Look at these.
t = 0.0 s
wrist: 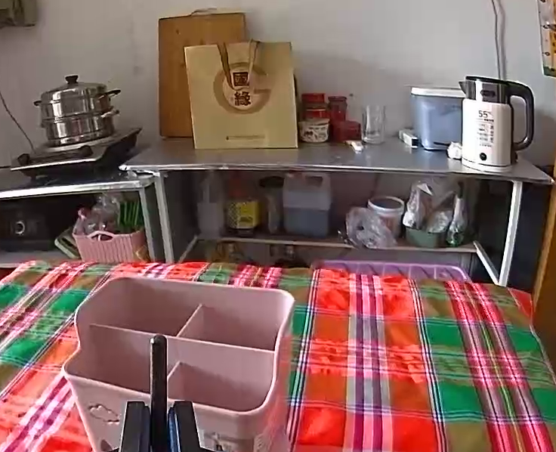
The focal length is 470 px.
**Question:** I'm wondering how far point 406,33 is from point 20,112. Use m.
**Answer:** 1.47

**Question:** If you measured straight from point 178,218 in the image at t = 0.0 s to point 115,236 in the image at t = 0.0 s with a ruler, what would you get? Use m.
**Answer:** 0.21

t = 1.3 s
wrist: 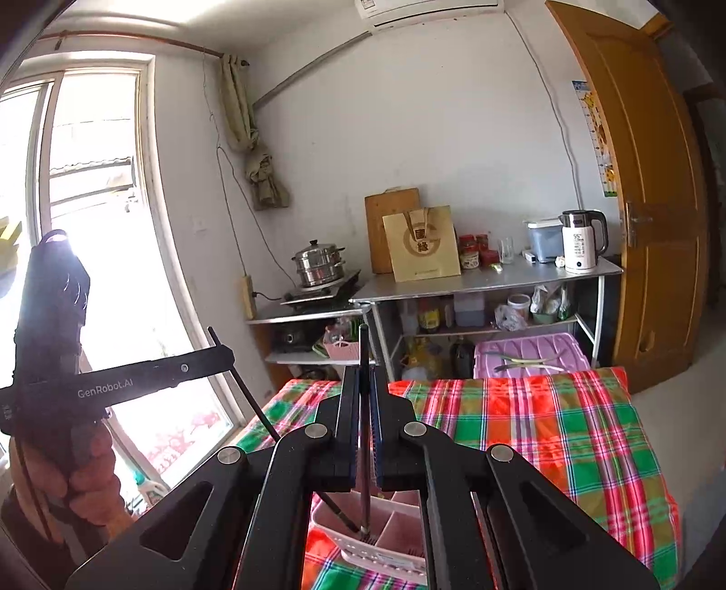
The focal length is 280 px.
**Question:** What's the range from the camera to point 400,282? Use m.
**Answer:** 1.31

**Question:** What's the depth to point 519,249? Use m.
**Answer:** 1.29

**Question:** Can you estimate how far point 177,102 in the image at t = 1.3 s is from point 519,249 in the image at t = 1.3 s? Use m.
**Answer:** 2.03

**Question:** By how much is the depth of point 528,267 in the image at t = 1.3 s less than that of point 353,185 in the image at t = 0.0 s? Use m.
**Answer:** 0.55

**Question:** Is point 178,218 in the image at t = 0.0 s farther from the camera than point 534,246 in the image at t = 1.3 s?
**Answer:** yes

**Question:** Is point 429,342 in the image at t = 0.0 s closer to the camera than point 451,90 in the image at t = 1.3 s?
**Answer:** yes

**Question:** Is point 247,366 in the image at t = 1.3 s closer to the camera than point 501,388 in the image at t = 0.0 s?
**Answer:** no

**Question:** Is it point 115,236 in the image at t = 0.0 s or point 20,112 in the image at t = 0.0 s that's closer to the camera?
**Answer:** point 115,236 in the image at t = 0.0 s

